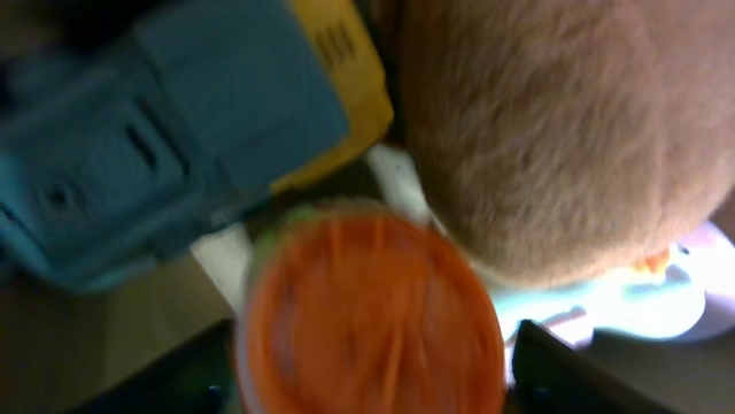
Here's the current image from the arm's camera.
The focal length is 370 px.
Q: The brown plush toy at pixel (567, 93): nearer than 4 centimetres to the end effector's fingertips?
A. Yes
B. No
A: B
